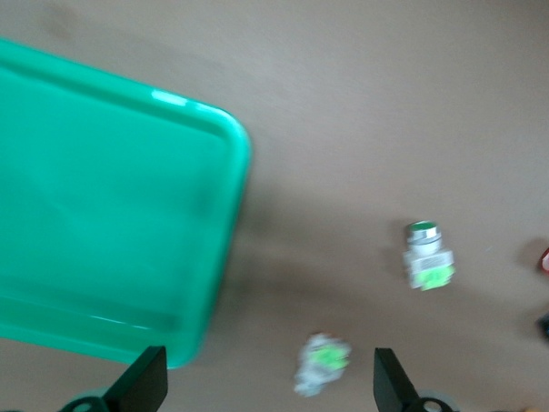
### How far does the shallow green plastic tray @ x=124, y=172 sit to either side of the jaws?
6.1 inches to the left

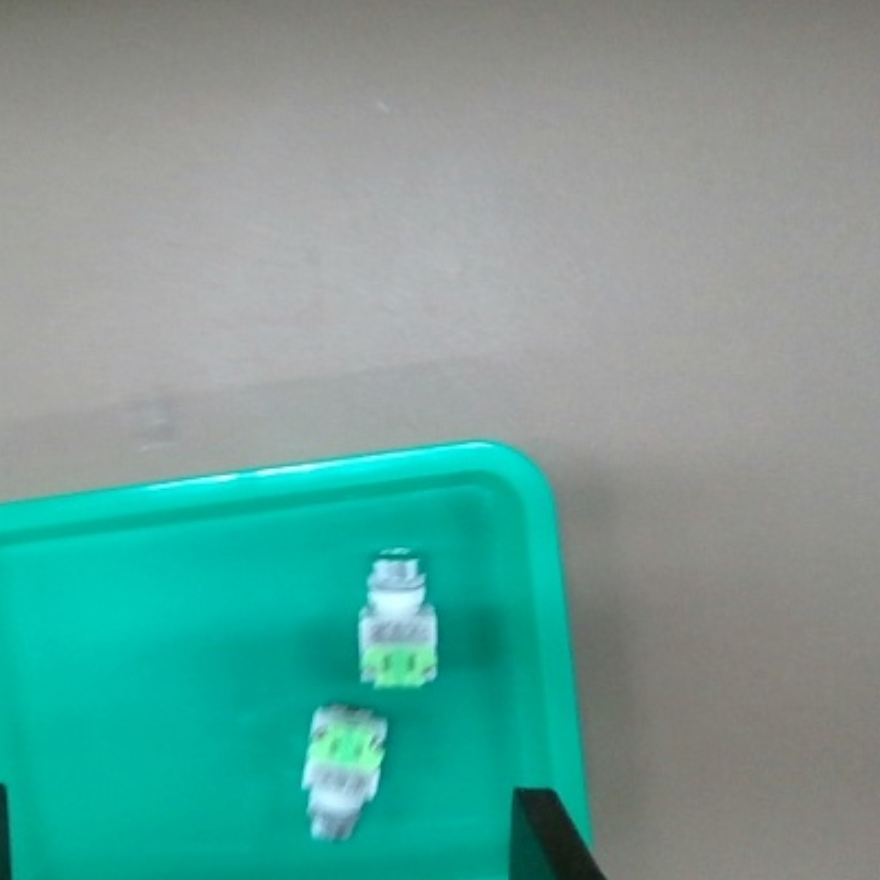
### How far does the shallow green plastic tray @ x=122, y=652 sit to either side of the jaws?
3.8 inches to the left

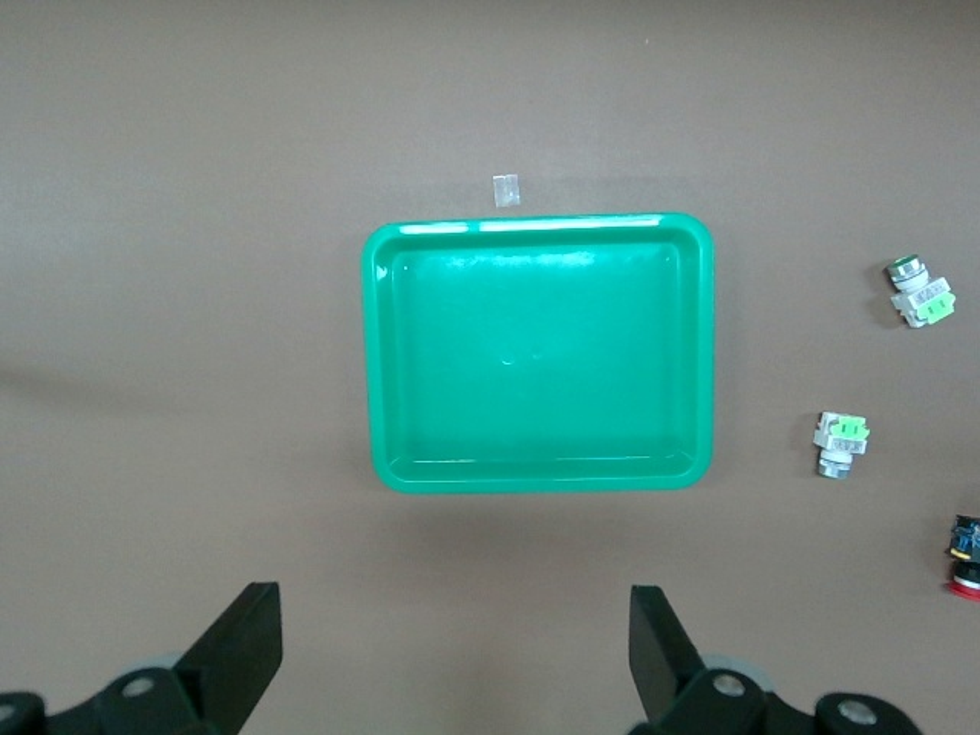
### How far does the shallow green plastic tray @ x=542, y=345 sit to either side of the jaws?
2.3 inches to the right

